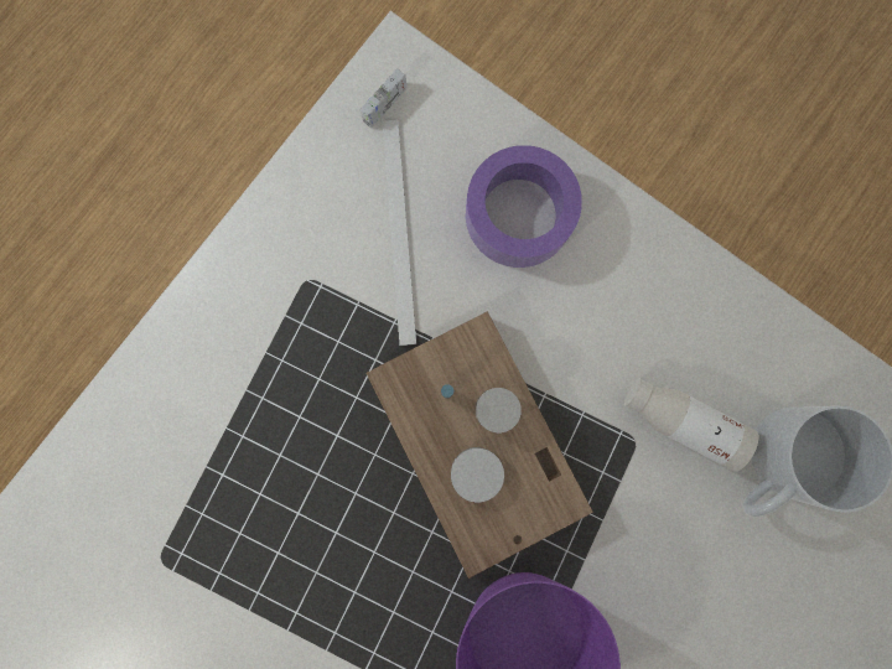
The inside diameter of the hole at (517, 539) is 0.8 cm.
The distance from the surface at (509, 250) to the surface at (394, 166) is 15.7 cm.
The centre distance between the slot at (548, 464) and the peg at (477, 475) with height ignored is 6.8 cm.
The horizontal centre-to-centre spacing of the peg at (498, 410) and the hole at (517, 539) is 12.1 cm.
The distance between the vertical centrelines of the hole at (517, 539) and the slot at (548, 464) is 7.5 cm.
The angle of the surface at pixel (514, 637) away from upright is 90°.
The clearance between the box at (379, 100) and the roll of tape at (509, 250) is 12.2 cm.
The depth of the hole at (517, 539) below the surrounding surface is 0.8 cm.
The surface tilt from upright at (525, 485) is 90°.
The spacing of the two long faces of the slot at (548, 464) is 1.3 cm.
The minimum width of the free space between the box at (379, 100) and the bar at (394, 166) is 0.5 cm.
